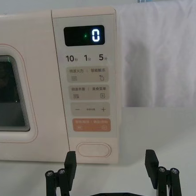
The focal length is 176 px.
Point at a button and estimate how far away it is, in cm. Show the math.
Location: (93, 149)
Endpoints: (76, 149), (110, 149)
Apparent size = 110 − 76 = 34 px
True size ≈ 5.7 cm
Distance = focal length × true size / apparent size = 176 × 5.7 / 34 = 29.5 cm
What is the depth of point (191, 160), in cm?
31.3
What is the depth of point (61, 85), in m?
0.253
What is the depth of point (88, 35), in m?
0.225
